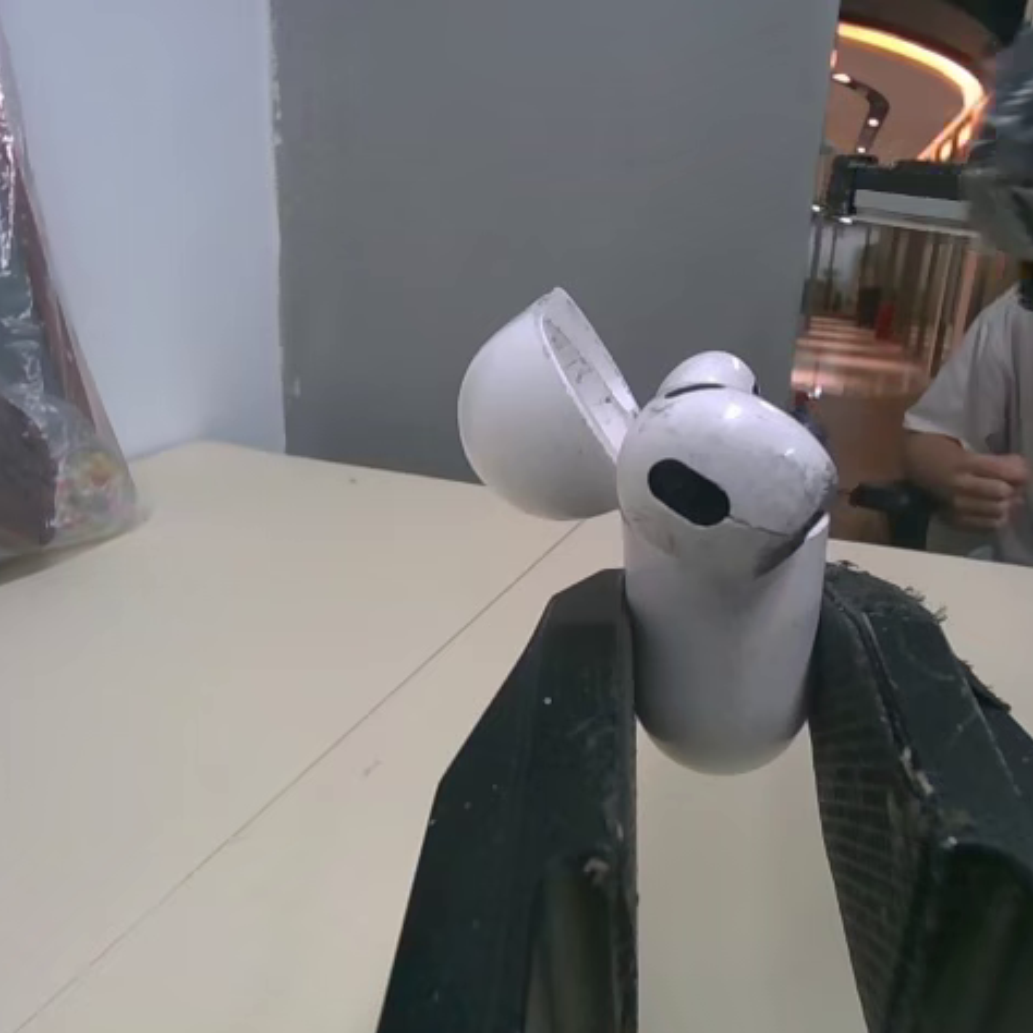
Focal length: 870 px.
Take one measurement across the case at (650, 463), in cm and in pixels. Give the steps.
Real size: about 4.7 cm
Edges: (540, 296), (803, 692)
Apparent size = sqrt((803 - 540)^2 + (692 - 296)^2) = 475 px
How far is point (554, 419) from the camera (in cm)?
8.4
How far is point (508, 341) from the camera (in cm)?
8.7
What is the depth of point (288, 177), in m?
0.855
